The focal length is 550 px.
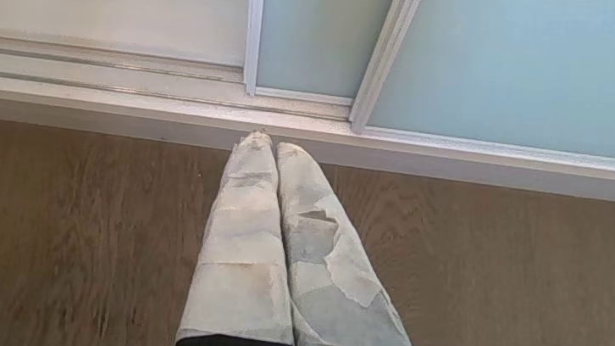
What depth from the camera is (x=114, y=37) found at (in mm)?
790

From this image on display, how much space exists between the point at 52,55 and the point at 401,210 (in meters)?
0.566

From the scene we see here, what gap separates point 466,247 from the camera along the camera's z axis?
819mm

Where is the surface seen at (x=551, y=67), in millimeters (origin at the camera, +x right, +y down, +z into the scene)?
(262, -115, 646)

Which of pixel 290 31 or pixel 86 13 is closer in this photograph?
pixel 290 31

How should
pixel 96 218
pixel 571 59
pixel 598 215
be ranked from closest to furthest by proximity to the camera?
pixel 571 59
pixel 96 218
pixel 598 215

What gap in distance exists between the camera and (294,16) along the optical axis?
64.2cm

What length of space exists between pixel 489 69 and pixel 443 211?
0.255 metres

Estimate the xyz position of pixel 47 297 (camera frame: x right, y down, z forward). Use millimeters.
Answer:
(-346, 166, 679)

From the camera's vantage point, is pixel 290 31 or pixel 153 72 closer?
pixel 290 31

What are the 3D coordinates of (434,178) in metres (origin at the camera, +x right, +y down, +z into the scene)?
(0.186, 0.009, 0.858)

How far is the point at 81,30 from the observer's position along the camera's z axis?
0.787 meters

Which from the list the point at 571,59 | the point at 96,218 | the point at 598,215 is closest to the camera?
the point at 571,59

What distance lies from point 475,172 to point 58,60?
0.635m

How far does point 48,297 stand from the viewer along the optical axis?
0.680 m

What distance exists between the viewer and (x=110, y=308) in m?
0.688

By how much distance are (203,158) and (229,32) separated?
0.195m

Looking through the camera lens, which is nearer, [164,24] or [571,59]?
[571,59]

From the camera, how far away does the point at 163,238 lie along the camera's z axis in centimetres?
74.5

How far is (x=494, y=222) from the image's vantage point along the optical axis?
0.845 m

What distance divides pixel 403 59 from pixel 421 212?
272 millimetres

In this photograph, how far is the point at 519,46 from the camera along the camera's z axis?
0.617 metres

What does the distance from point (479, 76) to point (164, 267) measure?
0.461 metres
